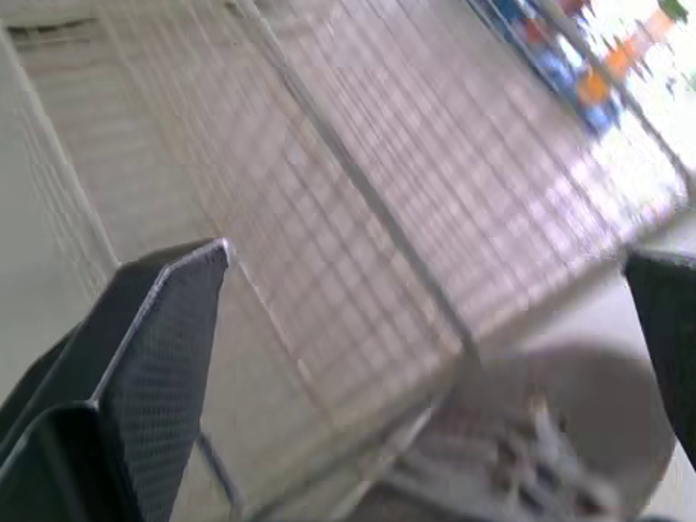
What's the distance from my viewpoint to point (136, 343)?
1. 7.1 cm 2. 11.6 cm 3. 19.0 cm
1

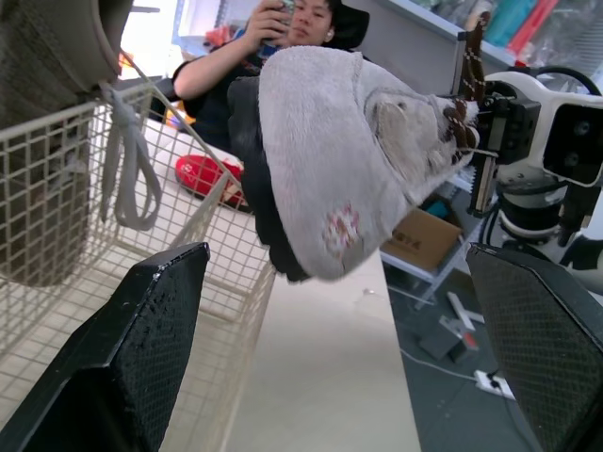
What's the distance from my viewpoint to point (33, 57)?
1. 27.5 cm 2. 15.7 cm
2

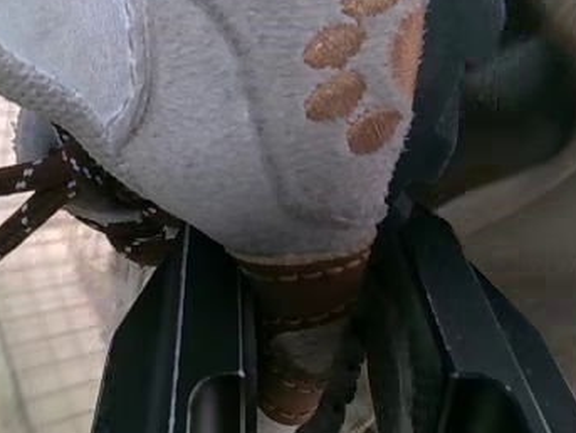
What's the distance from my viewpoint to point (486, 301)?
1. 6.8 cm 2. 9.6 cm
1

